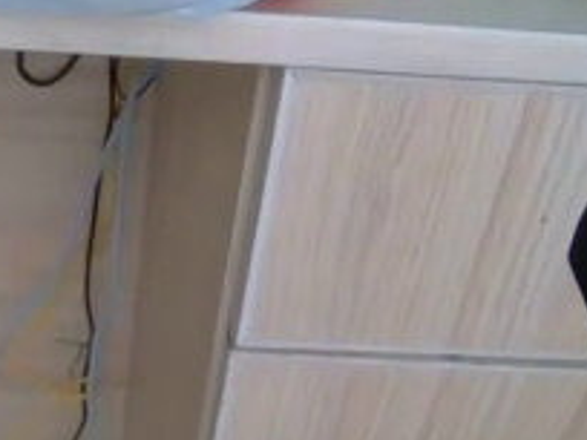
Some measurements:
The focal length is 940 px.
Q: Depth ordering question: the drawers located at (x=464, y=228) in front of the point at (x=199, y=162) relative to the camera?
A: Yes
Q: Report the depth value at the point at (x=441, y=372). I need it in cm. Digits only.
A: 46.0
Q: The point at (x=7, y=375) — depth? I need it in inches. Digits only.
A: 39.3
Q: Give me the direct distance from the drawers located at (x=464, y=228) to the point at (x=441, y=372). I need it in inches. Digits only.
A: 3.4
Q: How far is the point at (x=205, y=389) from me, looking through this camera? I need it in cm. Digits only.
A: 46.1
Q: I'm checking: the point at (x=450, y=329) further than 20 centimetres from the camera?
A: Yes
